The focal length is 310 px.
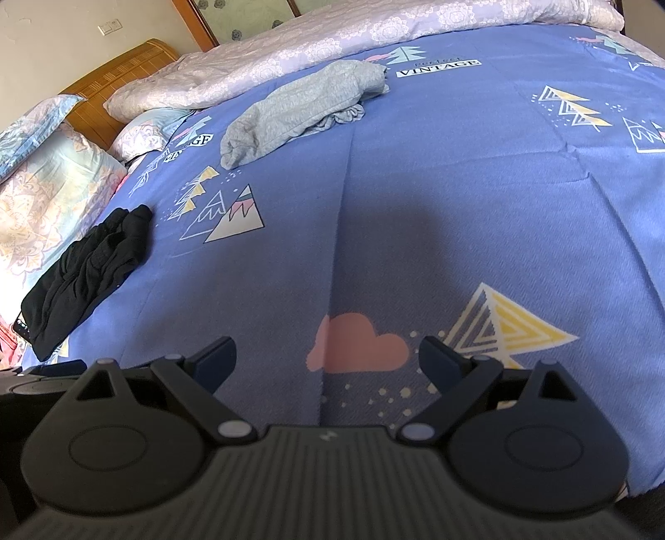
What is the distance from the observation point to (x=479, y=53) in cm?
44.4

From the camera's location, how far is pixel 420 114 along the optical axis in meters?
0.346

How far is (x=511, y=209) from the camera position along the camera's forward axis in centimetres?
20.6

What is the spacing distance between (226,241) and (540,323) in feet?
0.976

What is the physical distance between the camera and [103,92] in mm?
915

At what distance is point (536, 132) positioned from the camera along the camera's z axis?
25.3cm

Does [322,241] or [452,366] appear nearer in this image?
[452,366]

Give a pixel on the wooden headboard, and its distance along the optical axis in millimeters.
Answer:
(116, 74), 983 millimeters

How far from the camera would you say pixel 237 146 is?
41.3 cm

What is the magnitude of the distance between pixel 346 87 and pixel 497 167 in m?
0.225

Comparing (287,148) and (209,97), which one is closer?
(287,148)

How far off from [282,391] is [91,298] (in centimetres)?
35.6

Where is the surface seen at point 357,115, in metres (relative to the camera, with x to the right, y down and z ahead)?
(0.044, -0.206, 0.392)

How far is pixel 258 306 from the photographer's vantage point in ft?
0.789

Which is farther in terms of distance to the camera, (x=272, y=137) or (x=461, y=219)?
(x=272, y=137)

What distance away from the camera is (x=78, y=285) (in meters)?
0.342

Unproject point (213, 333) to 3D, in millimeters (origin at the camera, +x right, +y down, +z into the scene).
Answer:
(-92, 57, 239)

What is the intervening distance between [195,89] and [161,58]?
0.822m
